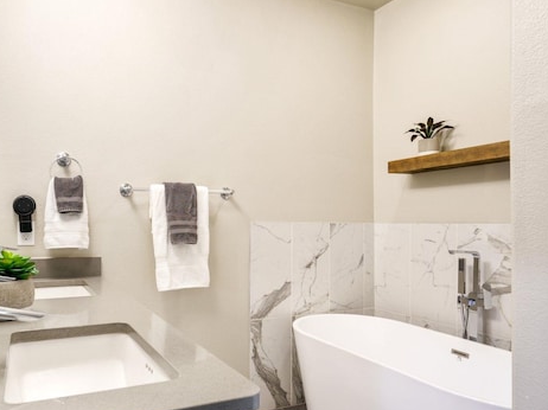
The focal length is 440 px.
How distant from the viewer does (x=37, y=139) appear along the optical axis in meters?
2.10

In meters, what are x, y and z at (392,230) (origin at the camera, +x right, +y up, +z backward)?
(0.80, -0.17, -3.05)

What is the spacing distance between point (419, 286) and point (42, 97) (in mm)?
2378

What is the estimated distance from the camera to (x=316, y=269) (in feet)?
9.52

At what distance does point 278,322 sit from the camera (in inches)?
108

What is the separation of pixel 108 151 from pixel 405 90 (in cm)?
192

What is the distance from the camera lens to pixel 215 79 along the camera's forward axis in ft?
8.53

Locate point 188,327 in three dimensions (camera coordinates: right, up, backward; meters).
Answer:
(-0.49, -0.69, -2.46)

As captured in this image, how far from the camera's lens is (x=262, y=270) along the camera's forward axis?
2700 millimetres

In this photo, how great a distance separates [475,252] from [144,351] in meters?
1.96

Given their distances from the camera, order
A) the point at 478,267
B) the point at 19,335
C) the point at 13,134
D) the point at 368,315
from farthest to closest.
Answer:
1. the point at 368,315
2. the point at 478,267
3. the point at 13,134
4. the point at 19,335

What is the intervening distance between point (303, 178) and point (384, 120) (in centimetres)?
75

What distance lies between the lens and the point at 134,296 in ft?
7.46

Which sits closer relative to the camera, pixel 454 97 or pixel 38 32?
pixel 38 32

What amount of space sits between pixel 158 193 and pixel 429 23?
6.46 ft

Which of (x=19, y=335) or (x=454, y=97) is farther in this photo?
(x=454, y=97)

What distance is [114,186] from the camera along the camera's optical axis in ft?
7.46

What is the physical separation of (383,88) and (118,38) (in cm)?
178

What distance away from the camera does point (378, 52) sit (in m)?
3.19

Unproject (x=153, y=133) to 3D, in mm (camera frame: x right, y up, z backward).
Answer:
(-662, 393, -2402)

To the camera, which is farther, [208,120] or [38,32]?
[208,120]

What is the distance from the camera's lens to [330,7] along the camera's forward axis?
9.95 feet

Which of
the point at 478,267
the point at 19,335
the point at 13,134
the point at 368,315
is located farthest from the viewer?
the point at 368,315
